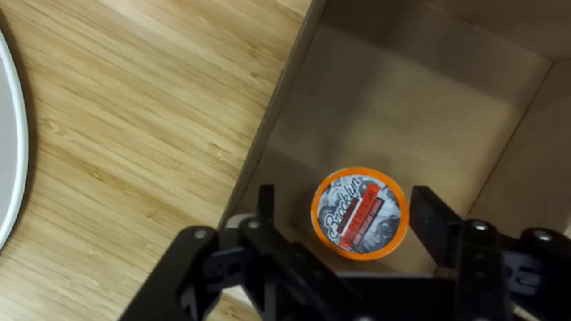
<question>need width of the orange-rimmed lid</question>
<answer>5.0 centimetres</answer>
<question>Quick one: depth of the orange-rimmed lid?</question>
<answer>16.8 centimetres</answer>
